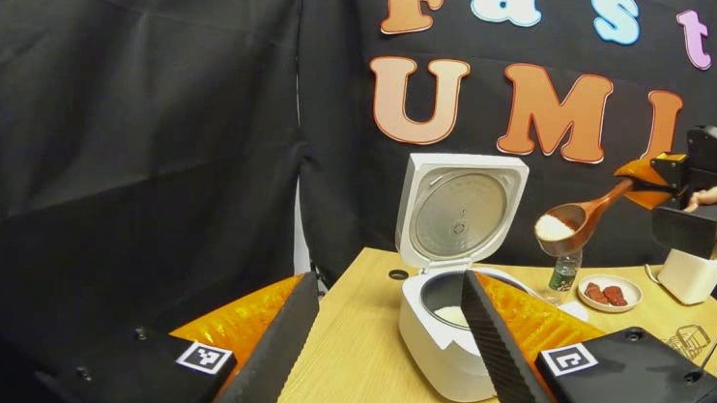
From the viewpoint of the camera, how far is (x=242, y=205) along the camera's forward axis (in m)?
0.869

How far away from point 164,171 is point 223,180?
0.202m

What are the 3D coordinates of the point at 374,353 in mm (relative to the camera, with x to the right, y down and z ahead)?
(22, 338, 536)

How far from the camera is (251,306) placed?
119 millimetres

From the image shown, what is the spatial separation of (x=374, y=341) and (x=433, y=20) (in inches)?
39.48

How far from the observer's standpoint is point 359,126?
40.08 inches

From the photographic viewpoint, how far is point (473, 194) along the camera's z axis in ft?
1.669

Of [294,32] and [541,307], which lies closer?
[541,307]

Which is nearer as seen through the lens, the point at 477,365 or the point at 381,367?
the point at 477,365

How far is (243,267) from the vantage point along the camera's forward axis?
0.907 metres

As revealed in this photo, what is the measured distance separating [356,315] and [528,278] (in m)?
0.497

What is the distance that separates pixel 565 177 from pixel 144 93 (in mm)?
1137

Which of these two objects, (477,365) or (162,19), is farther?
(162,19)

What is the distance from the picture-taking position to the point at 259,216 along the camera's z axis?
956mm

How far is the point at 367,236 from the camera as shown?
1.153m

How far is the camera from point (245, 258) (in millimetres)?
915

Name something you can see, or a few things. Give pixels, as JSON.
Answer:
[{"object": "wood-grain table", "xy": [360, 390]}]

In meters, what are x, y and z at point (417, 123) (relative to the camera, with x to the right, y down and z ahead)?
(0.184, -0.274, 0.917)
